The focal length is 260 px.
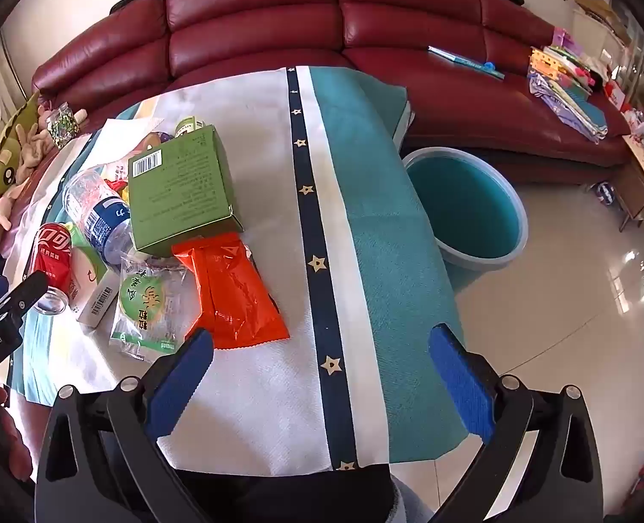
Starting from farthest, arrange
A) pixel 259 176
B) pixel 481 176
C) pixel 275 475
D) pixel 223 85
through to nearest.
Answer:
pixel 223 85 → pixel 481 176 → pixel 259 176 → pixel 275 475

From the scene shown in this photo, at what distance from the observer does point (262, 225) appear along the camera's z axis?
261mm

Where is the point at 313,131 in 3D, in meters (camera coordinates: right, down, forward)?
(-0.012, -0.183, 0.337)

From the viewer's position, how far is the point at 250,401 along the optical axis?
182 mm

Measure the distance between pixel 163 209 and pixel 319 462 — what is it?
243 mm

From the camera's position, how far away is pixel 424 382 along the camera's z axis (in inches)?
7.21

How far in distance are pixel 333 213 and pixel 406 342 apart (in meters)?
0.144

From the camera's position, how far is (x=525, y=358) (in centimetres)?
60.9

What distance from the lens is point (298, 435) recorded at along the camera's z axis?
0.558ft

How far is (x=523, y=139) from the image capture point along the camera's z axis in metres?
0.577

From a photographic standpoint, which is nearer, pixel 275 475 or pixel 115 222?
pixel 275 475

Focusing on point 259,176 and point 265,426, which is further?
point 259,176

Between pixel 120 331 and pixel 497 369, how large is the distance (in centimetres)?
86.8

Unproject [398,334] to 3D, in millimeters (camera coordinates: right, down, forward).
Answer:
(63, 61, 204)

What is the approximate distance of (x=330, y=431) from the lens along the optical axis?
170 mm

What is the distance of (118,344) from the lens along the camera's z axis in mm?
189

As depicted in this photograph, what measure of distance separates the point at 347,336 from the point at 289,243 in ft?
0.336
